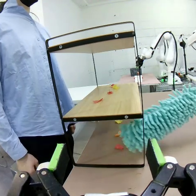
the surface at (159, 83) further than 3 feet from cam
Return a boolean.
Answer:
True
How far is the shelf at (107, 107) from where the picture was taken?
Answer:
It's 1.3 feet away.
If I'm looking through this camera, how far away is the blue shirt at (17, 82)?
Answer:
About 1.6 feet from the camera.
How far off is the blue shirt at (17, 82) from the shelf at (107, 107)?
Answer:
They're about 1.1 feet apart.
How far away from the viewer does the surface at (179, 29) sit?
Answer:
The depth is 9.6 feet.
